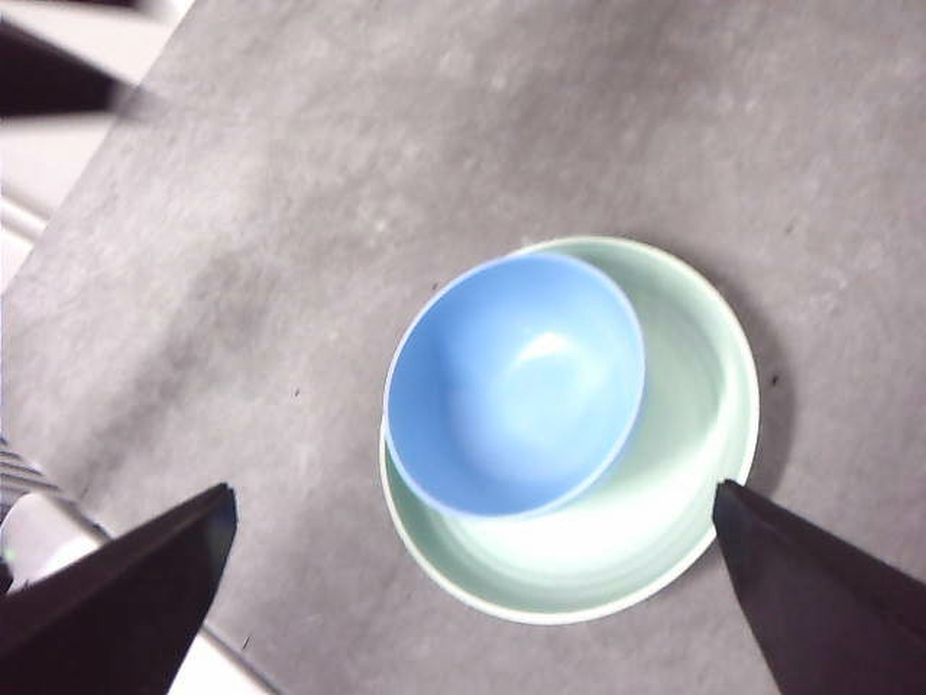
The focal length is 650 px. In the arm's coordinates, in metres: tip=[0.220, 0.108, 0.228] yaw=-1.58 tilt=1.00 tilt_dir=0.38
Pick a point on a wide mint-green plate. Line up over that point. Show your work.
Wide mint-green plate: pixel (576, 563)
Spot straight below the gripper: (716, 630)
Gap right in the image: about -0.059 m
Gap up in the image: about 0.031 m
Image right, in the arm's axes = (cos(yaw), sin(yaw)) = (cos(-1.58), sin(-1.58)) = (-0.009, -1.000)
Image up, in the arm's axes = (-sin(yaw), cos(yaw)) = (1.000, -0.009)
Move = gap right * image right + gap up * image up = -0.059 * (-0.009, -1.000) + 0.031 * (1.000, -0.009) = (0.032, 0.059) m
Goal = tip + move = (0.220, 0.108) + (0.032, 0.059) = (0.252, 0.167) m
Distance to move = sqrt(0.032^2 + 0.059^2) = 0.067 m
Lined up before moving (within 0.02 m)? 0.067 >= 0.02, so no
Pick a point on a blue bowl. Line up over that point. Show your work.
Blue bowl: pixel (518, 368)
Spot straight below the gripper: (716, 630)
Gap right in the image: about -0.081 m
Gap up in the image: about 0.139 m
Image right, in the arm's axes = (cos(yaw), sin(yaw)) = (cos(-1.58), sin(-1.58)) = (-0.009, -1.000)
Image up, in the arm's axes = (-sin(yaw), cos(yaw)) = (1.000, -0.009)
Move = gap right * image right + gap up * image up = -0.081 * (-0.009, -1.000) + 0.139 * (1.000, -0.009) = (0.140, 0.080) m
Goal = tip + move = (0.220, 0.108) + (0.140, 0.080) = (0.360, 0.188) m
Distance to move = sqrt(0.140^2 + 0.080^2) = 0.161 m
Lined up before moving (within 0.02 m)? 0.161 >= 0.02, so no
